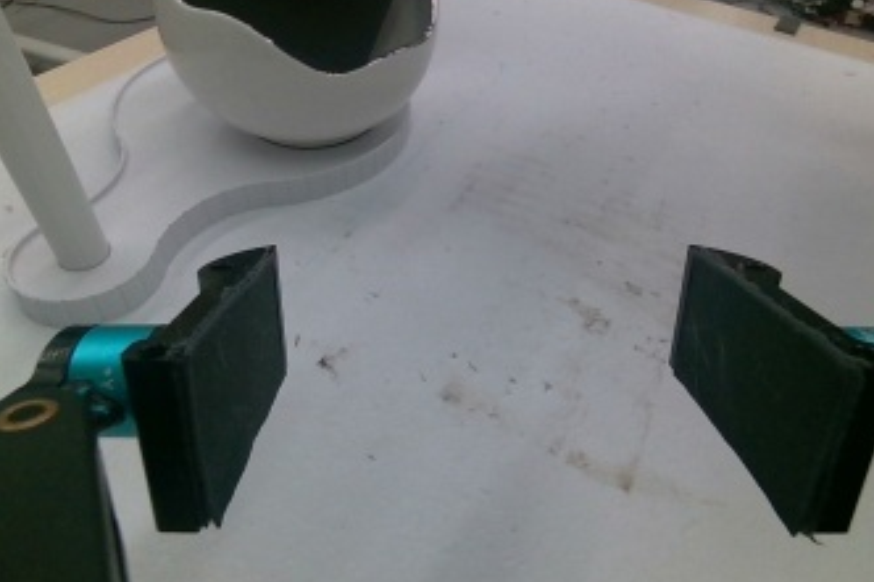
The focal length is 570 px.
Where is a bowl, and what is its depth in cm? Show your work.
Pixel: (298, 38)
Opposite edges: (167, 53), (430, 53)
Span in pixels = 430 - 167 = 263 px
True span ≈ 11.9 cm
Distance from the camera = focal length × true span / span in pixels = 570 × 11.9 / 263 = 25.8 cm
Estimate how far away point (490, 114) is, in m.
0.367
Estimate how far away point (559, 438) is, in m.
0.211
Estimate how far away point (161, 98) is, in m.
0.329
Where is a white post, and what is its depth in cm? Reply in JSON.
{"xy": [46, 180], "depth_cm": 20.6}
